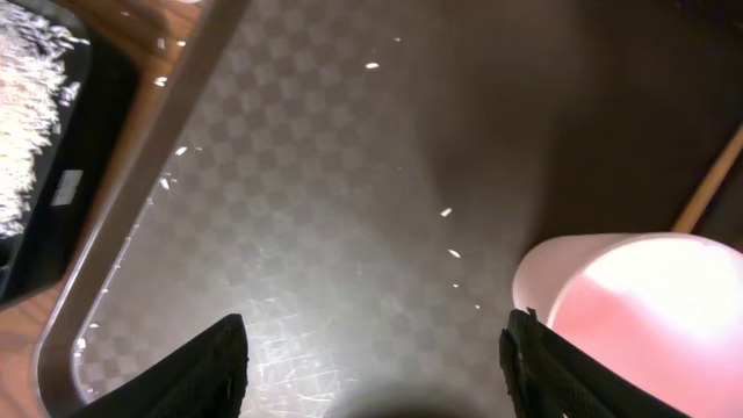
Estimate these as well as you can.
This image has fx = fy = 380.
(1) side-to-side offset of the rice from fingertips
(Unit: centimetres)
Solution: Close to 21.3 centimeters to the left.
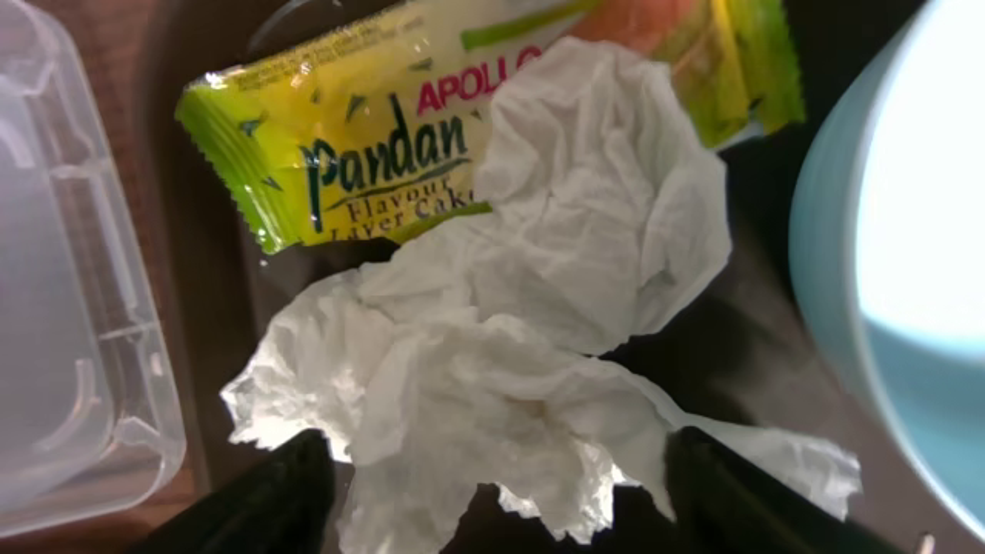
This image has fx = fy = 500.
(2) side-to-side offset of the white tissue at pixel (419, 359) from fingertips
(Unit: centimetres)
Solution: Close to 1.5 centimeters to the left.
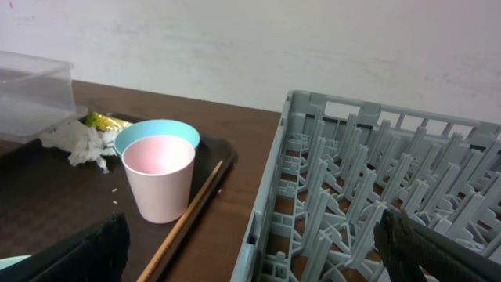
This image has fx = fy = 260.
(3) side-to-side offset of the cup at pixel (159, 156) from fingertips
(Unit: centimetres)
Solution: Close to 10.8 centimeters to the left.
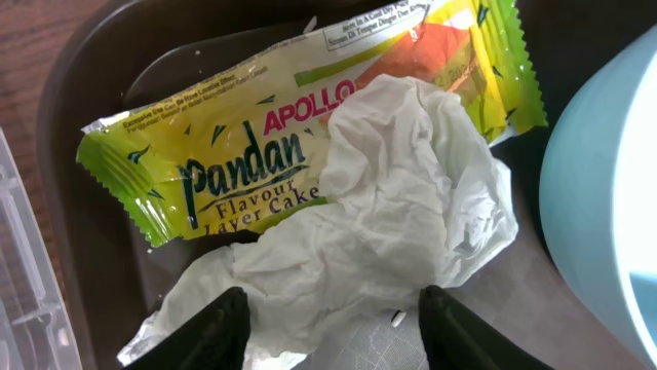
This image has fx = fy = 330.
(4) side-to-side offset of the white tissue from fingertips
(Unit: centimetres)
Solution: Close to 2.3 centimeters to the right.
